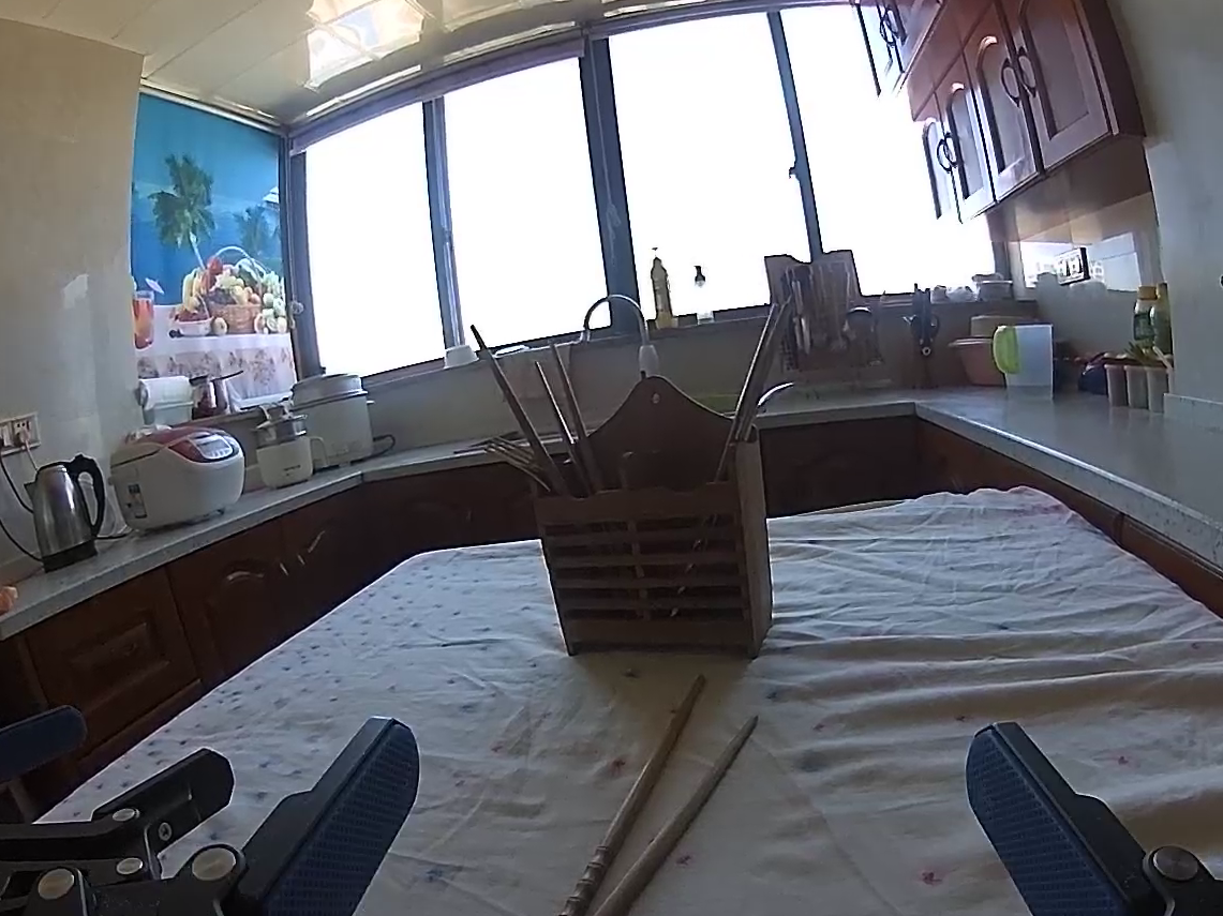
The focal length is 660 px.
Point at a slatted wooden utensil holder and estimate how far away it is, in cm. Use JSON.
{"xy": [659, 557], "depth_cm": 43.6}
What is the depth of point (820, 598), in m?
0.512
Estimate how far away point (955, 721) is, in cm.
31.8
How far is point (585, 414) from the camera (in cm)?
208.6
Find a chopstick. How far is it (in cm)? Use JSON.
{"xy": [635, 799], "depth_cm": 28.8}
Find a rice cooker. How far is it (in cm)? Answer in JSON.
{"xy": [170, 476], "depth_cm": 110.7}
